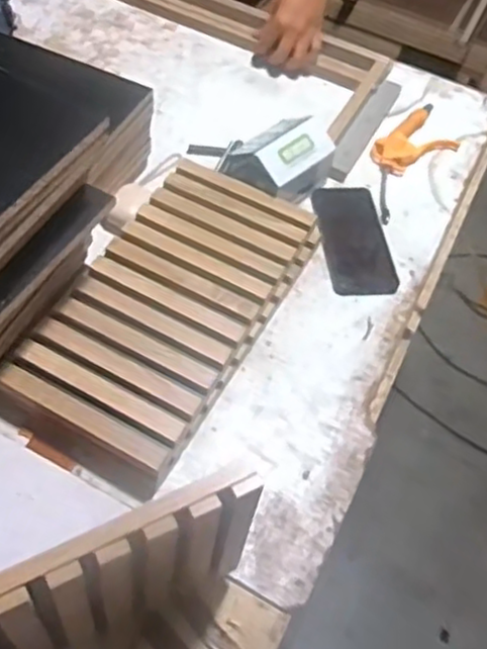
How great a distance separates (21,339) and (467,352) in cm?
127.2

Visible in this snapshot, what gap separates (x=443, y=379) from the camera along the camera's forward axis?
65.99 inches

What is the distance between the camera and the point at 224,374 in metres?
0.732

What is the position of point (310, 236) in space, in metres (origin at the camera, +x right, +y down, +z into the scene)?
(0.079, -0.106, 0.829)

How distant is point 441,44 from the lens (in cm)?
172.8

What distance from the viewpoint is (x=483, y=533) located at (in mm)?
1533

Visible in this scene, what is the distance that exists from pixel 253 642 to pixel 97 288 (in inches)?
14.27

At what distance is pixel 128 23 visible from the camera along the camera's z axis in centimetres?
105.7

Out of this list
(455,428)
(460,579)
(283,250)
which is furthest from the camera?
(455,428)

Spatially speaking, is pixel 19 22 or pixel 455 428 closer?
pixel 19 22

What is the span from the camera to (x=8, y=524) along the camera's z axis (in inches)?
25.04

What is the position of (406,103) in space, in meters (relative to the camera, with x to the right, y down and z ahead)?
(0.240, -0.325, 1.015)

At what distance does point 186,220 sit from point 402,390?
0.973 m

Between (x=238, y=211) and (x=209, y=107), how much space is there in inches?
9.61

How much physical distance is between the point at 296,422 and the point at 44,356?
10.15 inches

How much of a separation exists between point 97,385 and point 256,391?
16.4 cm

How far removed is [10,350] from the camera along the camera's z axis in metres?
0.687

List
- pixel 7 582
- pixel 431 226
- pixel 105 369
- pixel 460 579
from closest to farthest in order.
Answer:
pixel 7 582 → pixel 105 369 → pixel 431 226 → pixel 460 579

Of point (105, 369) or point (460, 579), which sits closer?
point (105, 369)

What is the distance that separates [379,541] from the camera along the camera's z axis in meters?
1.490

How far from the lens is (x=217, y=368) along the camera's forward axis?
2.273ft

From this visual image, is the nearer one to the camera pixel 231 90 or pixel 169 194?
pixel 169 194

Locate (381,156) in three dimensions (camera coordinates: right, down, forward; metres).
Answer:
(0.185, -0.226, 0.931)
